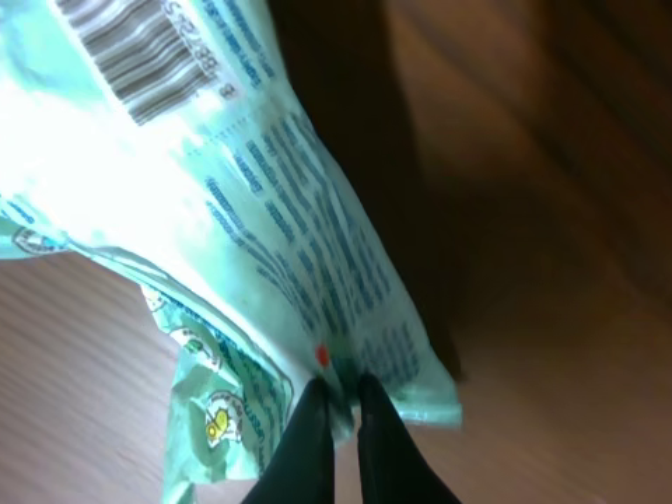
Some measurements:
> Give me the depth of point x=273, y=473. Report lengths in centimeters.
6.2 centimeters.
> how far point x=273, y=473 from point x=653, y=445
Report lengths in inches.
4.5 inches.
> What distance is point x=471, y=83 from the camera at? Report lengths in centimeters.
10.2 centimeters.
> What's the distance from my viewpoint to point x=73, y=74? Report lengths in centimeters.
8.0 centimeters.
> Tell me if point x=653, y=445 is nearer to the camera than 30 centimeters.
Yes.
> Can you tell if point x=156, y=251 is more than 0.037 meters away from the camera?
Yes.
